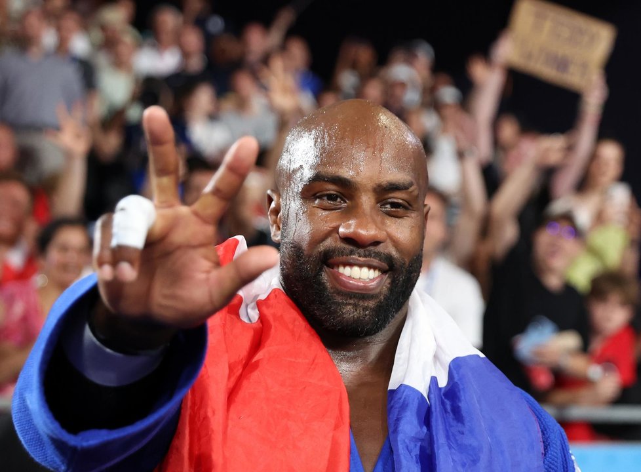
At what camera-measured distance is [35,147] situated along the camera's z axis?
14.8 ft

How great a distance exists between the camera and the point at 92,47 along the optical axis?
5477 mm

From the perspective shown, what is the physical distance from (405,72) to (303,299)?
198 inches

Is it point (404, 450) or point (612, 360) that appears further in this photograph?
point (612, 360)

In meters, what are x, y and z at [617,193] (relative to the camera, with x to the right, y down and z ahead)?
(1.92, -0.27, 5.17)

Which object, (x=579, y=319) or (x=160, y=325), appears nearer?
(x=160, y=325)

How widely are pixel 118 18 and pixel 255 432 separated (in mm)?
4802

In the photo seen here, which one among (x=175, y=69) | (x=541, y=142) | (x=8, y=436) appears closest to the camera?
(x=8, y=436)

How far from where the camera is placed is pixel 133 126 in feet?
16.3

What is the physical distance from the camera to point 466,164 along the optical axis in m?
4.70

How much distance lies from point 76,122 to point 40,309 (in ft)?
4.87

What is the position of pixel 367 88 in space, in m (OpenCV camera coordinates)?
(0.36, -1.13, 6.13)

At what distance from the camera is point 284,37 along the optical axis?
8.17 metres

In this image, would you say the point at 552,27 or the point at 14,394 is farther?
the point at 552,27

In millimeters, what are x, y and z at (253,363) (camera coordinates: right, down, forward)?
(-131, 248, 1558)

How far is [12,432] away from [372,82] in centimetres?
459

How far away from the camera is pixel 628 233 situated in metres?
5.25

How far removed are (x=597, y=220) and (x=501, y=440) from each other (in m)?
3.91

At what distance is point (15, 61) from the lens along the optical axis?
4.59 m

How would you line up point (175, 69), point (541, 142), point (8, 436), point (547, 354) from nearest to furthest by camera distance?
point (8, 436) → point (547, 354) → point (541, 142) → point (175, 69)

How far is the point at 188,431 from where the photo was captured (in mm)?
1413

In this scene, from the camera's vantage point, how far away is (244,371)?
5.10 ft

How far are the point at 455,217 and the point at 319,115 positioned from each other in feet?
9.23
